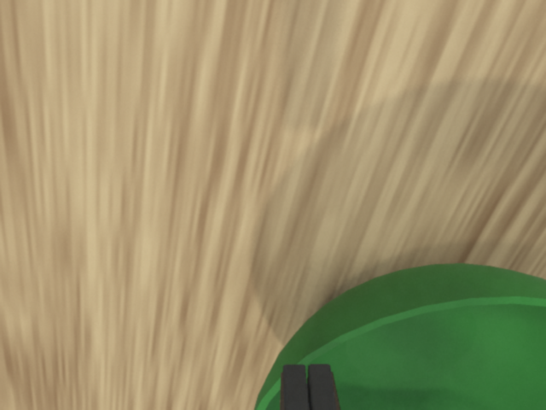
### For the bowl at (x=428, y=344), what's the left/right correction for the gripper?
The arm's lateral step to align the jaws with the bowl at (x=428, y=344) is 67 mm to the right.

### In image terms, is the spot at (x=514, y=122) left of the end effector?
Nope.

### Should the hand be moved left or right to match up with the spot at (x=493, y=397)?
To line up with the spot at (x=493, y=397), the gripper must shift right.

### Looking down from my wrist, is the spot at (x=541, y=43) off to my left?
Nope.

